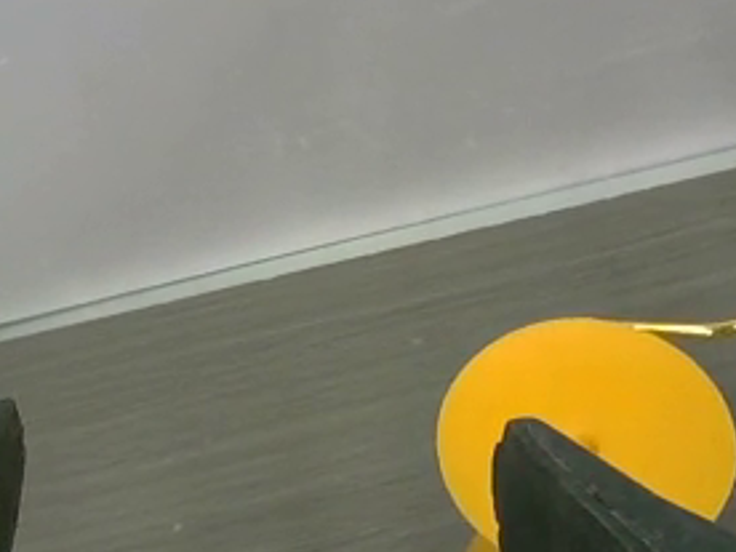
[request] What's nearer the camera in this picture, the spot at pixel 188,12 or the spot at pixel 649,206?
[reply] The spot at pixel 188,12 is nearer the lens.
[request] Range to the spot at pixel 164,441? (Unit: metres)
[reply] Around 0.597 m.
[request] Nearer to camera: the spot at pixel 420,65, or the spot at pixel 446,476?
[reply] The spot at pixel 446,476.
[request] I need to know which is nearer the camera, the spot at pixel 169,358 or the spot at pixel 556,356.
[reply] The spot at pixel 556,356 is closer.
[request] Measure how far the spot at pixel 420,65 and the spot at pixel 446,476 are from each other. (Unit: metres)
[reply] Looks like 0.354 m.
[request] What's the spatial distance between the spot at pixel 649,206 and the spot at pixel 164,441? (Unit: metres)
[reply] Straight line: 0.323 m.
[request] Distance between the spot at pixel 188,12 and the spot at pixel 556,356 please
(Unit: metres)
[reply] Looks like 0.317 m.
